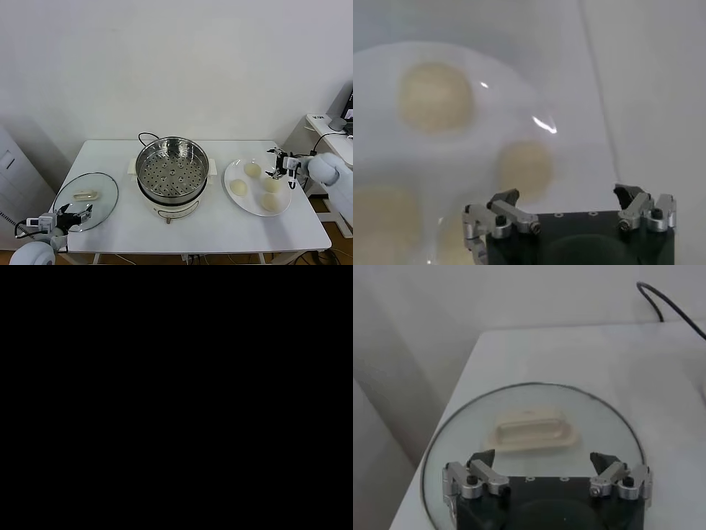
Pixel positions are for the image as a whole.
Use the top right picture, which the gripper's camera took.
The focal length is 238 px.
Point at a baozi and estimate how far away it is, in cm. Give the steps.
Location: (525, 166)
Endpoints: (525, 142), (525, 200)
Apparent size = 200 − 142 = 58 px
Actual size ≈ 8.7 cm
Distance from the camera = focal length × actual size / apparent size = 238 × 8.7 / 58 = 35.7 cm
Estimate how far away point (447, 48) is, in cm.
29.6
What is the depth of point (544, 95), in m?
0.420
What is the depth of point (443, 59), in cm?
29.2
